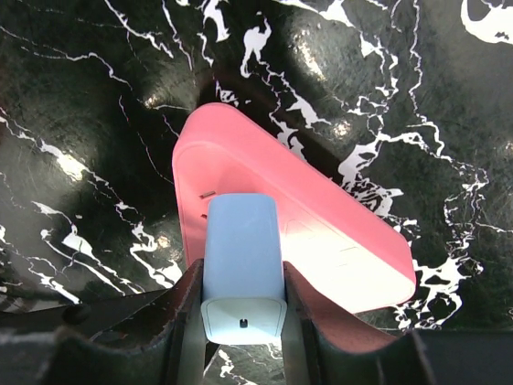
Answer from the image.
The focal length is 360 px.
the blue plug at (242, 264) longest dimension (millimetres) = 56
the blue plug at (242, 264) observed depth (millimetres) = 120
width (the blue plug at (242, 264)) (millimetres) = 26
